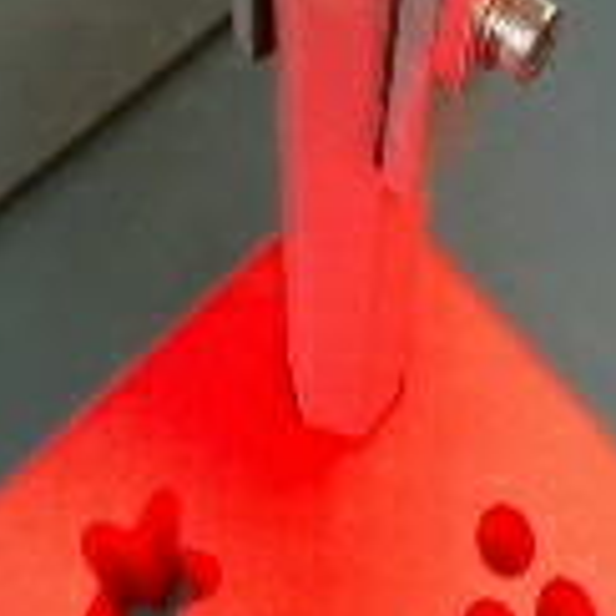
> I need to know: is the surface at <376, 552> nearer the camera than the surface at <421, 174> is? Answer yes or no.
No.
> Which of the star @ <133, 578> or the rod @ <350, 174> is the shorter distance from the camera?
The rod.
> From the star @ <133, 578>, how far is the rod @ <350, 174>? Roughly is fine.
Approximately 0.12 metres.
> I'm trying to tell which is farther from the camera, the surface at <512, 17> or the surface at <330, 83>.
The surface at <330, 83>.
